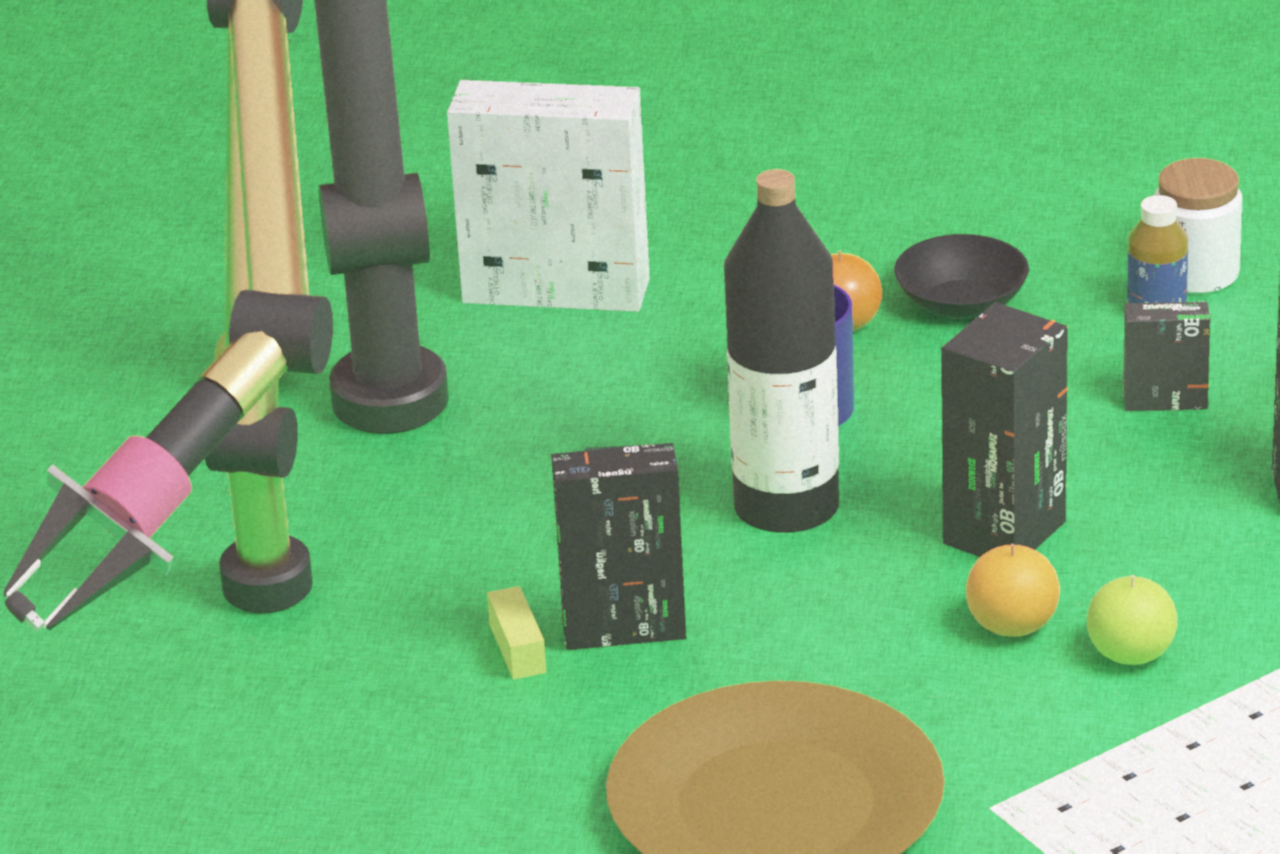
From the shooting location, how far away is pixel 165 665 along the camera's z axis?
353.7 centimetres

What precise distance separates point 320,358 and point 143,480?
17.3cm

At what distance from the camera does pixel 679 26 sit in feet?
14.395

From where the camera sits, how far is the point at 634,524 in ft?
11.375

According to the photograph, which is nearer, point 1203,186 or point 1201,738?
point 1201,738

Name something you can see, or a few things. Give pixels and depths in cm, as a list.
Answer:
- box [1166,356]: 374.5 cm
- plate [775,774]: 337.7 cm

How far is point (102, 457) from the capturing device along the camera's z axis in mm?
3792

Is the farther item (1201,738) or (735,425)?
(735,425)

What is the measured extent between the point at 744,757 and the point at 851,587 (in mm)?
241

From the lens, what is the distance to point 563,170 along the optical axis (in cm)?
387.8

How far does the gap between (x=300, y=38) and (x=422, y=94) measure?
0.177 m

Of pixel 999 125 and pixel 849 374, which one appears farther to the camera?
pixel 999 125

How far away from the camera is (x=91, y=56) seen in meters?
4.392

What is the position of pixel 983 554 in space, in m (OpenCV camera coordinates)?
(0.279, 0.103, 3.604)

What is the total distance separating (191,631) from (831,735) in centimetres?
53.9

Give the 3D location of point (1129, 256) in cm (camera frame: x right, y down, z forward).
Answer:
(42.6, -14.8, 386.7)

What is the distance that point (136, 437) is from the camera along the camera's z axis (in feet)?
10.232

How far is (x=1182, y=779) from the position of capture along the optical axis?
11.008 feet
